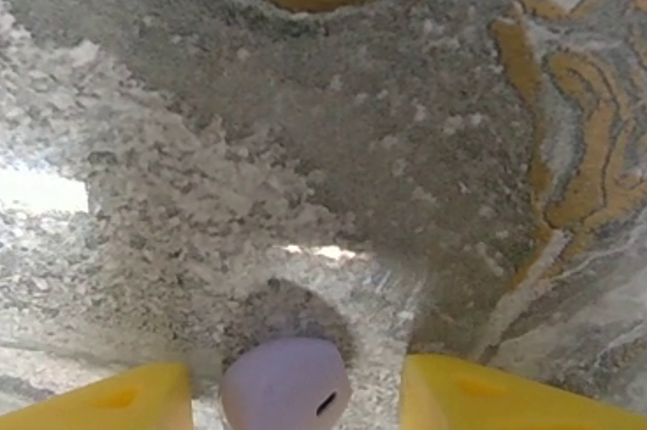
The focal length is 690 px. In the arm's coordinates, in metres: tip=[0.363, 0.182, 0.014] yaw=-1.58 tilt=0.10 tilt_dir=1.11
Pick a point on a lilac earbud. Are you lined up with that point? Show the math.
Lilac earbud: at (283, 392)
Spot straight below the gripper: (296, 388)
Error right in the picture ≈ -0.001 m
Error up in the picture ≈ 0.006 m
Picture right, in the arm's axes = (cos(yaw), sin(yaw)) = (cos(-1.58), sin(-1.58)) = (-0.009, -1.000)
Picture up, in the arm's axes = (-sin(yaw), cos(yaw)) = (1.000, -0.009)
Move = error right · picture right + error up · picture up = -0.001 · (-0.009, -1.000) + 0.006 · (1.000, -0.009) = (0.006, 0.001) m
Goal = tip + move = (0.363, 0.182) + (0.006, 0.001) = (0.369, 0.183) m
Length of the move = √(0.006² + 0.001²) = 0.006 m
Lined up (within 0.02 m)? 0.006 < 0.02, so yes
